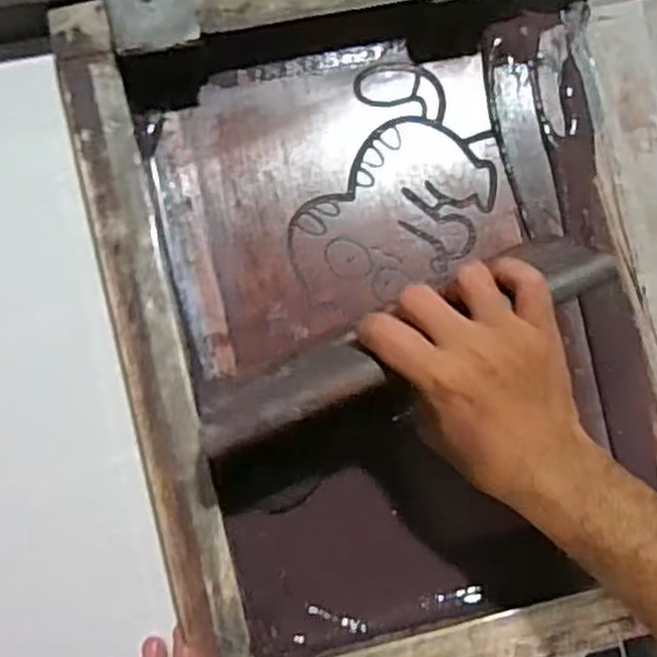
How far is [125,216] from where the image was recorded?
1.596 feet

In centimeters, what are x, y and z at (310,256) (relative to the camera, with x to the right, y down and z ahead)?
(-1.1, -4.8, 52.0)

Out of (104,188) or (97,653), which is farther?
(97,653)

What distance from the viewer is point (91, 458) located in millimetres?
586

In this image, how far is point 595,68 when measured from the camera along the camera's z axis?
531 millimetres

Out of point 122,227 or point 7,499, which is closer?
point 122,227

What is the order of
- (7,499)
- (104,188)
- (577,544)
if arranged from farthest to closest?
(7,499) > (104,188) > (577,544)

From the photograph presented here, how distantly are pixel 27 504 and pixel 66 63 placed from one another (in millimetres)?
306

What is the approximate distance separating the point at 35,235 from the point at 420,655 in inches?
15.23

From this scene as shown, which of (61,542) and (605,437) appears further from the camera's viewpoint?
(61,542)

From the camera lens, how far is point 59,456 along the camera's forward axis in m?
0.577

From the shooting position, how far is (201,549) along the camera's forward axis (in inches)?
18.21

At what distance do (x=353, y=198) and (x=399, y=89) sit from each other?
0.278 ft

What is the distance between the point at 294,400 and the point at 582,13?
35.4 centimetres

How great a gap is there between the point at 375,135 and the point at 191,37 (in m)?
0.132

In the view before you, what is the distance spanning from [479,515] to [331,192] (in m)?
0.242

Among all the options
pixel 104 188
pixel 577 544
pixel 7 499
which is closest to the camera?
pixel 577 544

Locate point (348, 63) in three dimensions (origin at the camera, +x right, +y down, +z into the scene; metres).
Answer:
(0.016, -0.182, 0.535)

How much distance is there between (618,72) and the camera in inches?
20.94

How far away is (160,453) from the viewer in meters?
0.470

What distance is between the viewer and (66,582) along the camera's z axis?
56.5cm

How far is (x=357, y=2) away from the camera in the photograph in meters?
0.502

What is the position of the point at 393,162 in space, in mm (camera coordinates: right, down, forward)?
(46, -114, 527)
